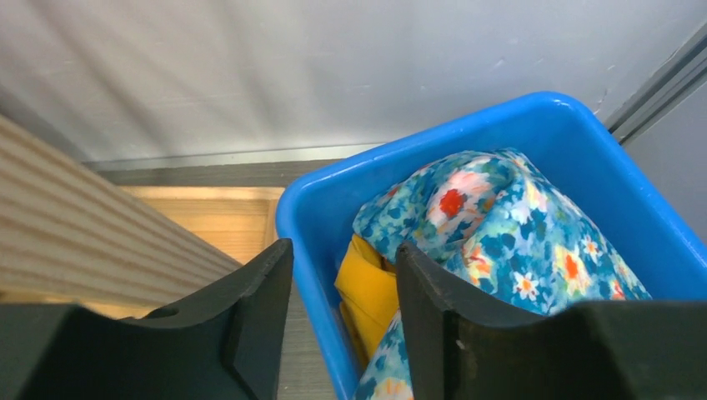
(1) Under 20 inches from the camera, the spot at (x=390, y=291)? Answer yes or no.
Solution: yes
(2) What distance separates the blue bin seen at (x=308, y=217) from the camera? (in inches)
Solution: Approximately 13.0 inches.
(3) How far does the spot at (x=423, y=211) lie from the point of view of this shot? (in inches)
Solution: Depth: 11.5 inches.
(4) What's the as-the-crow-flies distance from the spot at (x=203, y=38) to the blue bin seen at (x=308, y=217)? (in inches)
Solution: That's roughly 7.5 inches.
(5) Checking: how far is the spot at (x=423, y=211) from the spot at (x=390, y=291)? (in inches)
Solution: Looks like 2.7 inches.
(6) Find the depth of the spot at (x=419, y=35). (in inches)
Solution: Somewhere near 13.3 inches.
(7) Compute the depth of the spot at (x=203, y=38) in camera coordinates. (in inches)
Solution: Close to 13.0 inches.
